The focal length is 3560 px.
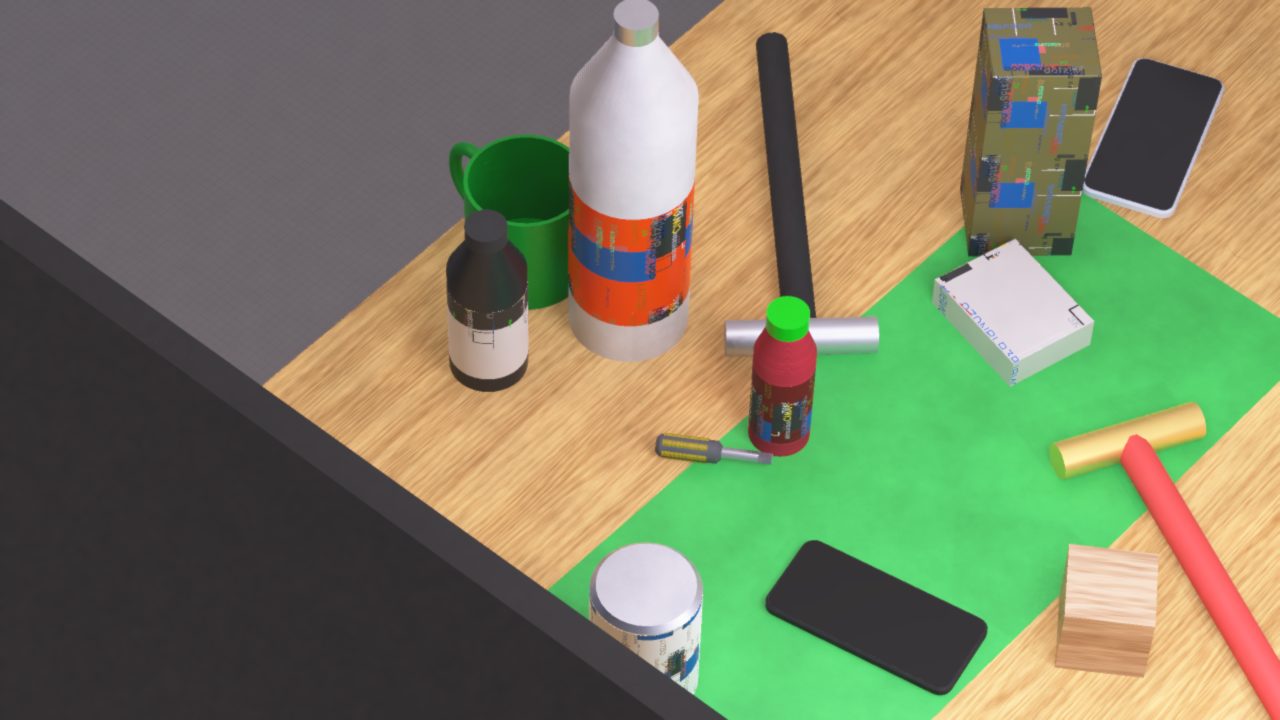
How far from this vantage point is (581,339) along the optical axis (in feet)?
8.487

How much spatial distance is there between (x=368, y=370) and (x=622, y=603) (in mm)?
354

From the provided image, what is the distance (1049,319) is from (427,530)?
894 mm

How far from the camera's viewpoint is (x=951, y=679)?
7.874ft

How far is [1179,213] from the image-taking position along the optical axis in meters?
2.683

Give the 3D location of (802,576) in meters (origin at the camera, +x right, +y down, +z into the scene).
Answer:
(0.112, 0.149, 2.452)

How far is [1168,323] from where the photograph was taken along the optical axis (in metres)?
2.614

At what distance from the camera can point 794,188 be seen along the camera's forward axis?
2.658m

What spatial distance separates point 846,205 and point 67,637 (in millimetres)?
759

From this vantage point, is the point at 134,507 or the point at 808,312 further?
the point at 808,312

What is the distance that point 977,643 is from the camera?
242.0cm

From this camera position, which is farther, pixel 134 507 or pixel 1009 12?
pixel 1009 12

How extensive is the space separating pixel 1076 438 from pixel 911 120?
13.55 inches

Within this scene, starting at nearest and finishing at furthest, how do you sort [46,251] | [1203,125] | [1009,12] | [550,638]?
[550,638], [46,251], [1009,12], [1203,125]

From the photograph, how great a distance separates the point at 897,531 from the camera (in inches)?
97.96

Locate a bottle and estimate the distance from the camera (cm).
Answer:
(783, 379), 246.1 cm

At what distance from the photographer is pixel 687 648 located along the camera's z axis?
2.333 m

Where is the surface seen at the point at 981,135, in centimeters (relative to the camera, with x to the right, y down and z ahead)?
(24.6, -16.2, 256.6)
